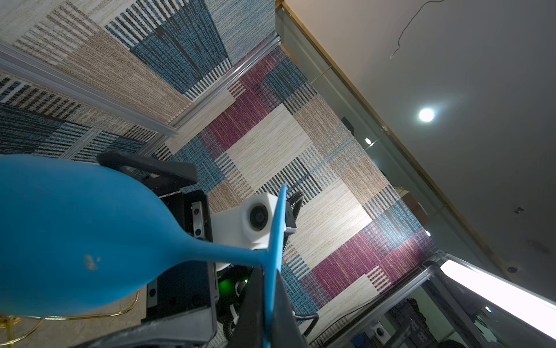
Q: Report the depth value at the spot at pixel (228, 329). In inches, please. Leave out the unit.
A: 10.7
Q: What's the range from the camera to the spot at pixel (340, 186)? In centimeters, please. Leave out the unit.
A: 75.8
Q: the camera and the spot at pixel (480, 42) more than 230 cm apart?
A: No
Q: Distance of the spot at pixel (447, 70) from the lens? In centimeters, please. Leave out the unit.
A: 145.4
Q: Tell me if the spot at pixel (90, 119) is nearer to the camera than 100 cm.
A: Yes
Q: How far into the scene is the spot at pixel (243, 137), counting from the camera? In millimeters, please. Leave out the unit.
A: 810
